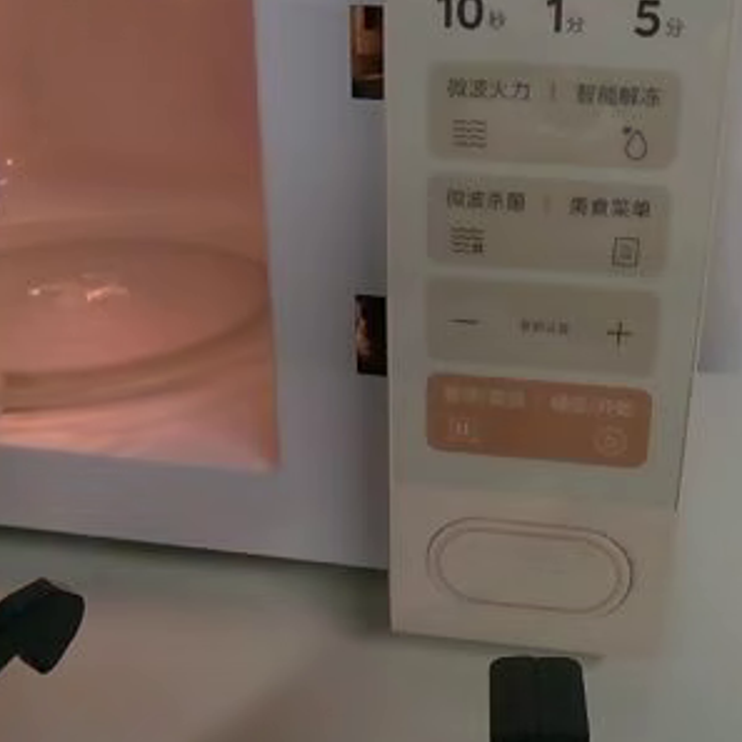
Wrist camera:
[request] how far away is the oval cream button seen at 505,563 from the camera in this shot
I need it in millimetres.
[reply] 278 millimetres
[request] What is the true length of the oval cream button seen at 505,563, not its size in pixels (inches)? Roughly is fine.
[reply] 2 inches
